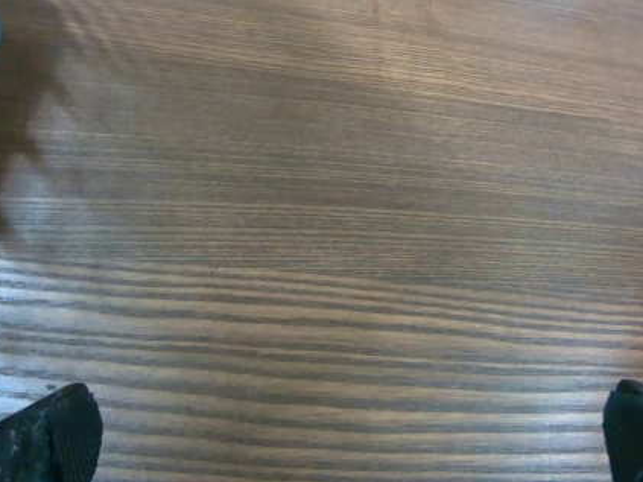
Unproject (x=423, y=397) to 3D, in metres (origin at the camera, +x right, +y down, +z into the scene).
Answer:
(0.041, 0.063, 0.197)

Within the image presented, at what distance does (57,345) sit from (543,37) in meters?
0.342

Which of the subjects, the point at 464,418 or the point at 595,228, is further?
the point at 595,228

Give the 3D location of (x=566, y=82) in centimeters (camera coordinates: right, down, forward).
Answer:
(16.1, -10.4, 31.1)

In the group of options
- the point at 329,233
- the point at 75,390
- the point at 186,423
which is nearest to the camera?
the point at 75,390

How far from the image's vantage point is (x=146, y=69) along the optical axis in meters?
0.257

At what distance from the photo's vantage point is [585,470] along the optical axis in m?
0.193

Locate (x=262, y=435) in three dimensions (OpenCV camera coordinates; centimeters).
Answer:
(-2.1, 7.1, 18.2)

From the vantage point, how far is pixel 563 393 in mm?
207

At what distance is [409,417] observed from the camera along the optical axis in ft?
0.632

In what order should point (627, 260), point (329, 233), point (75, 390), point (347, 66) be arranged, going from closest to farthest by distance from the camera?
1. point (75, 390)
2. point (329, 233)
3. point (627, 260)
4. point (347, 66)

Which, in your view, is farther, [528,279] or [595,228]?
[595,228]

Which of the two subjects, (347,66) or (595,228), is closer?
(595,228)

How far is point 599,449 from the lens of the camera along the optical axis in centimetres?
19.8

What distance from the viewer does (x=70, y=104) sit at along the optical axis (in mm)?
239

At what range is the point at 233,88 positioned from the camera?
0.260m

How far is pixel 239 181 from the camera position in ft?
0.765

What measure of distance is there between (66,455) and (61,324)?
116mm

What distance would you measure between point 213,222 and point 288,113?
7.6 centimetres

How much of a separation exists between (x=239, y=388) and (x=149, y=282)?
0.185 feet

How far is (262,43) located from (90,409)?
23.5 cm

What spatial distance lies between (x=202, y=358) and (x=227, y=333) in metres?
0.013

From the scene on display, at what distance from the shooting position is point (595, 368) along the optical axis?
0.704 feet
